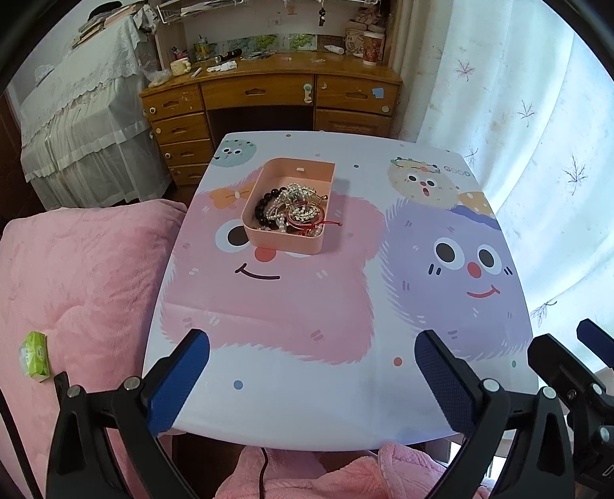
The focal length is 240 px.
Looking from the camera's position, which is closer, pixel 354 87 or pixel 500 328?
pixel 500 328

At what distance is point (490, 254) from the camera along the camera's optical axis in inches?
15.20

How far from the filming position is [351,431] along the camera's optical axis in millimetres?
239

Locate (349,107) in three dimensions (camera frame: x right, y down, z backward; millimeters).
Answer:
(174, -600, -892)

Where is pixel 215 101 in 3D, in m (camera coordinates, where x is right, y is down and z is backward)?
(-0.400, -0.659, -0.881)

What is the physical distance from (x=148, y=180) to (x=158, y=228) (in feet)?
2.71

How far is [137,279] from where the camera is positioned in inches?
20.42

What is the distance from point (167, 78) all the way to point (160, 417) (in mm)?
1314

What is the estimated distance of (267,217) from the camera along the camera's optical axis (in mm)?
401

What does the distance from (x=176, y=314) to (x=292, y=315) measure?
17.8 cm

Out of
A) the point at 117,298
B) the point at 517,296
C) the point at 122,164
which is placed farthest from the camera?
the point at 122,164

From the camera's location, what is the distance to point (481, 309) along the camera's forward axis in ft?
1.07

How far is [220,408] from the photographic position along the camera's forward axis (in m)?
0.25

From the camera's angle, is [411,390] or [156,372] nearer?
[156,372]

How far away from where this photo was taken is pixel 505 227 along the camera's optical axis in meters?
0.41

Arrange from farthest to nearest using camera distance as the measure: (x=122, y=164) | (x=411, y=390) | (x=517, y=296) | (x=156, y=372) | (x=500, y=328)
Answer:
1. (x=122, y=164)
2. (x=517, y=296)
3. (x=500, y=328)
4. (x=411, y=390)
5. (x=156, y=372)

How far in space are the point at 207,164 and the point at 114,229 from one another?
29.19 inches

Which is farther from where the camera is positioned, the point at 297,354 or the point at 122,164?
the point at 122,164

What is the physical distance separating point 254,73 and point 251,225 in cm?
78.1

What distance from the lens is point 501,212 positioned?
0.42 meters

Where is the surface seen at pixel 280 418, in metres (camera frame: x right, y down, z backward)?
(-0.034, 0.209, -0.249)

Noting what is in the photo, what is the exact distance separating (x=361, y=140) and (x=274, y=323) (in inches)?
19.23

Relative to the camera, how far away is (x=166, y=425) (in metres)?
0.06
